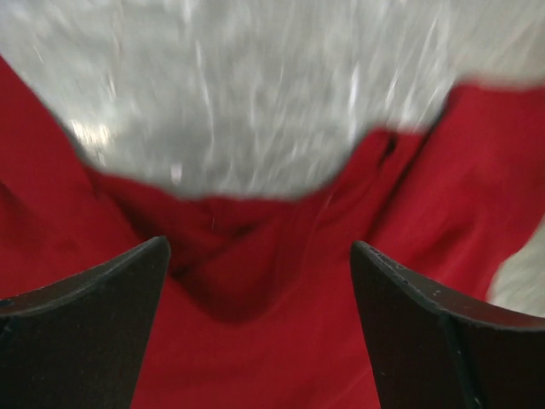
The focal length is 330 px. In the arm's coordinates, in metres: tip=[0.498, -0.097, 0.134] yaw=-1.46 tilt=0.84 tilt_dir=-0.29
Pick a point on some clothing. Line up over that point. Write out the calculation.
Clothing: at (258, 330)
Where the gripper would land: (207, 213)
Error right in the picture ≈ 0.043 m
Error up in the picture ≈ -0.103 m
Picture right, in the arm's axes = (cos(yaw), sin(yaw)) = (cos(-1.46), sin(-1.46)) = (0.111, -0.994)
Picture up, in the arm's axes = (-sin(yaw), cos(yaw)) = (0.994, 0.111)
Move = error right × picture right + error up × picture up = 0.043 × (0.111, -0.994) + (-0.103) × (0.994, 0.111) = (-0.098, -0.054) m
Goal = tip + move = (0.498, -0.097) + (-0.098, -0.054) = (0.400, -0.151) m
Distance to move = √((-0.098)² + (-0.054)²) = 0.112 m
Lined up before the move (within 0.02 m)? 0.112 ≥ 0.02, so no
